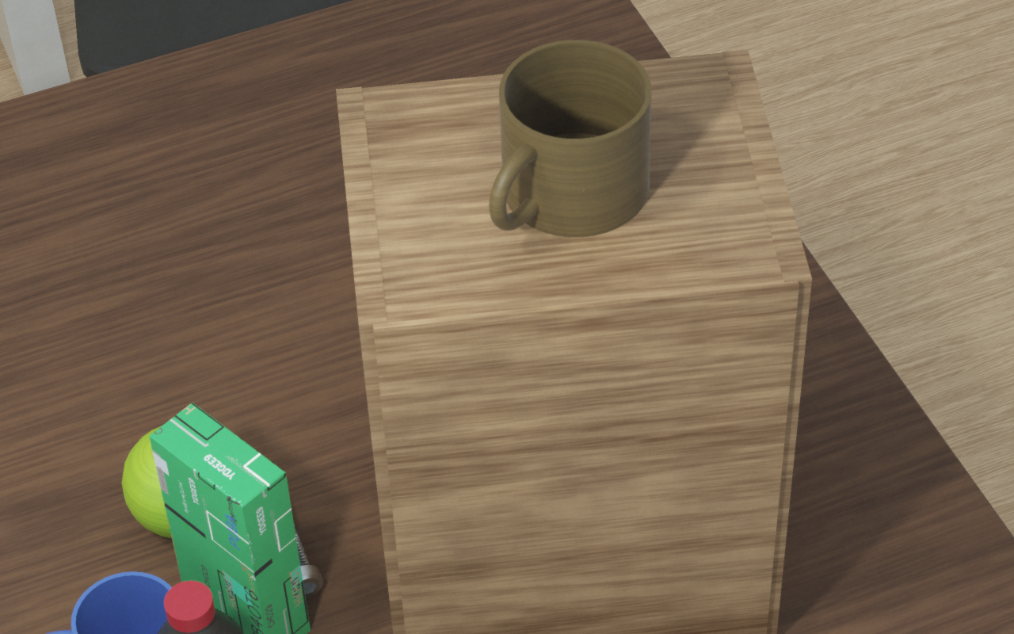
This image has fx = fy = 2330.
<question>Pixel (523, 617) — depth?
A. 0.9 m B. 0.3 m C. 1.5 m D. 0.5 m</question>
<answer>C</answer>
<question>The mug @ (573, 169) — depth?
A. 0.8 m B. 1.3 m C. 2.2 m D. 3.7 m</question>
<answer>B</answer>
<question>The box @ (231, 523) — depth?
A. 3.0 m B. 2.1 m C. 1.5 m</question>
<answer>C</answer>
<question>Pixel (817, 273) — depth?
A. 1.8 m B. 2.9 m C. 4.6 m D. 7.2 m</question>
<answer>A</answer>
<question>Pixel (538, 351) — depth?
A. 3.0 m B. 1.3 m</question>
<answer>B</answer>
